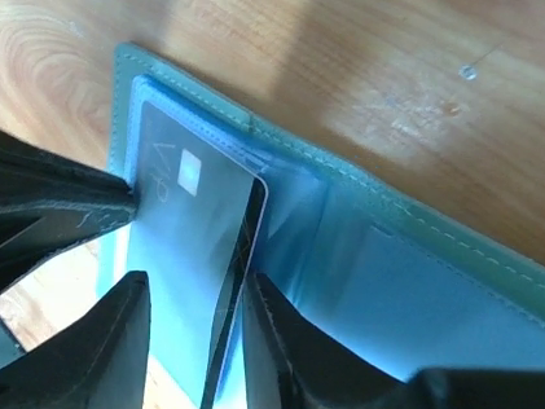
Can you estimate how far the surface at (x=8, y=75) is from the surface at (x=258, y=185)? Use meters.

0.138 meters.

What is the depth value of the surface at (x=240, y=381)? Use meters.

0.174 meters.

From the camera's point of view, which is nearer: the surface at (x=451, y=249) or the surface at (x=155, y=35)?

The surface at (x=451, y=249).

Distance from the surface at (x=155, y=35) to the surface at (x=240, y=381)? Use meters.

0.108 meters.

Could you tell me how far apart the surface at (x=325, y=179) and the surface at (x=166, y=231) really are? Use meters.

0.057 meters.

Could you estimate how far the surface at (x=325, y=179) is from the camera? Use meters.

0.134 meters.

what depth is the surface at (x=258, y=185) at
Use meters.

0.138 meters.

